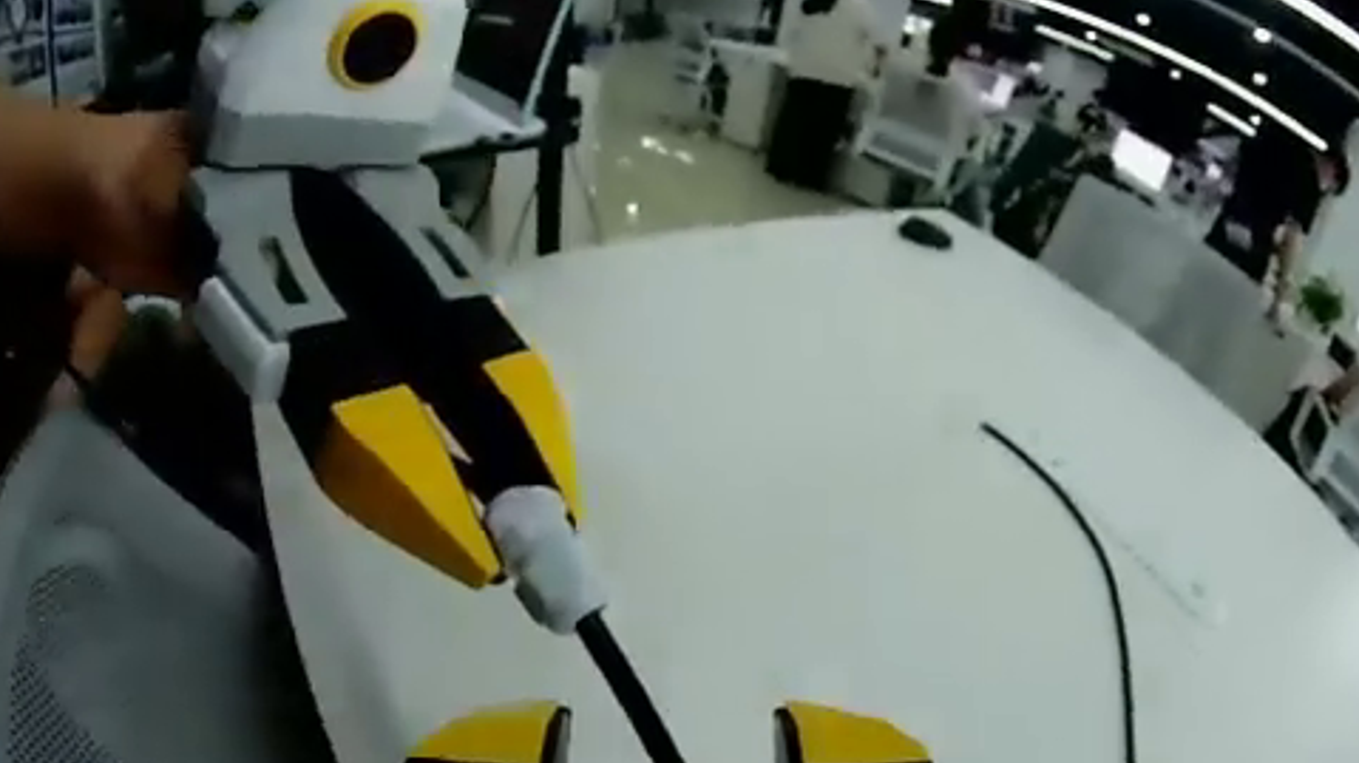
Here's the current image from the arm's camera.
1. To pick up the gland, how wide is it across, in inches? Just the number.
0.7
2. How long is the gland physically, in inches? Just the number.
1.2
